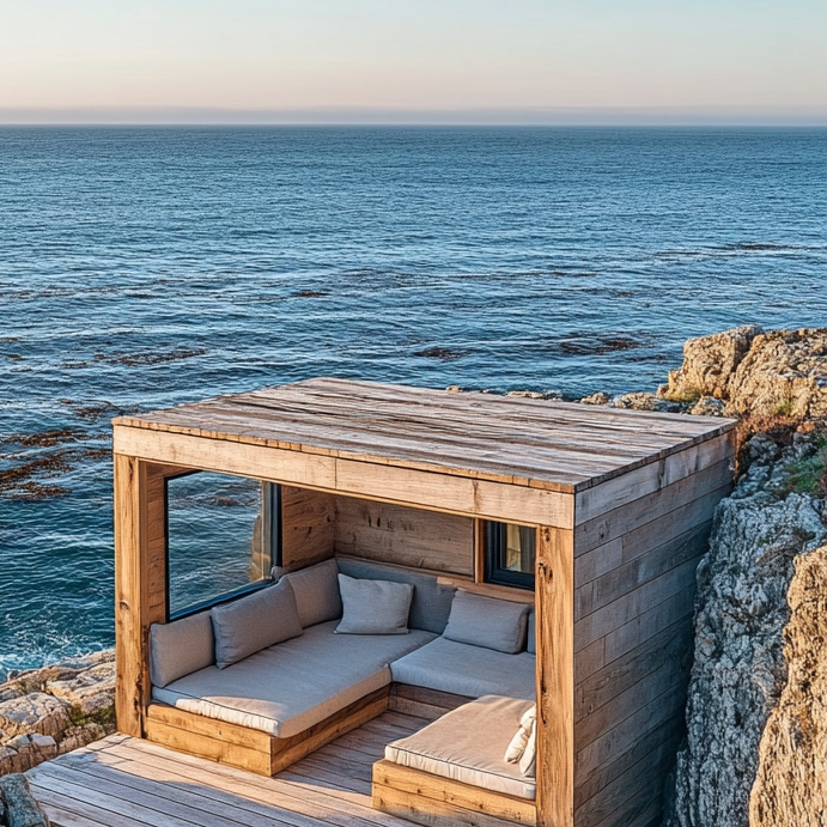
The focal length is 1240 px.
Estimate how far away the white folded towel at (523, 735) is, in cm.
787.5
